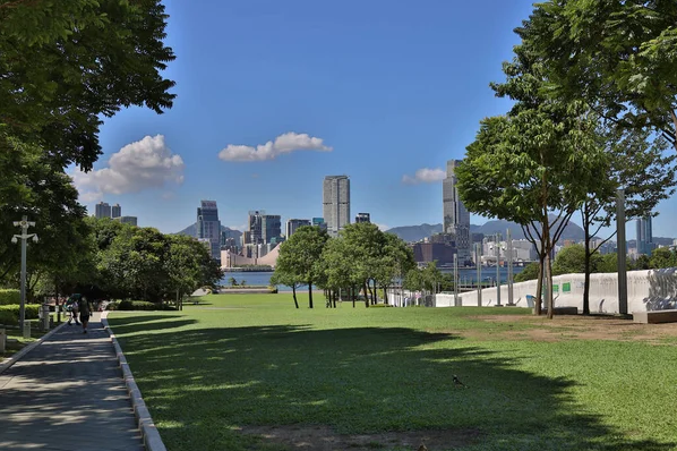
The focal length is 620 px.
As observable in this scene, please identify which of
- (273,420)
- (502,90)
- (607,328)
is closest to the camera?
(273,420)

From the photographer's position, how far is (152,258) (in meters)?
66.6

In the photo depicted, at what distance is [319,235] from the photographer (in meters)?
75.9

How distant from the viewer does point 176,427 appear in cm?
812

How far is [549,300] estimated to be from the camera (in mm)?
24687

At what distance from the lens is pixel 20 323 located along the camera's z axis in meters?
29.2

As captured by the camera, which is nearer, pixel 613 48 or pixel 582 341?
pixel 613 48

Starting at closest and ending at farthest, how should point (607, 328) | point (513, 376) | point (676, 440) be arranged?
point (676, 440)
point (513, 376)
point (607, 328)

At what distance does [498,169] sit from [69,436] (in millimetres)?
19210

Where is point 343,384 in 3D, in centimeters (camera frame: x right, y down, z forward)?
(9, 283, 1105)

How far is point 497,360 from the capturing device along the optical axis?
525 inches

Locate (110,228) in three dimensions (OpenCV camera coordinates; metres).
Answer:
(-27.55, 0.34, 74.88)

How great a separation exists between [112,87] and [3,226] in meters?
15.5

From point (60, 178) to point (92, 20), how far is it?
23059mm

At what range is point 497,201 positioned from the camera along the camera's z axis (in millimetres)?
27437

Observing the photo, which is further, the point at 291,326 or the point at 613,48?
the point at 291,326

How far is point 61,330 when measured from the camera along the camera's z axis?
3356 centimetres

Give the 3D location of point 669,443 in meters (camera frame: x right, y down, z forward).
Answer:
(3.53, 2.32, 6.61)

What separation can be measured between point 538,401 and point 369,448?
3.23m

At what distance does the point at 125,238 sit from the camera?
68.4m

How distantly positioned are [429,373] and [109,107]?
443 inches

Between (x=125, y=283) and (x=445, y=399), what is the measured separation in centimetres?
6078

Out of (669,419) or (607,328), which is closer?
(669,419)
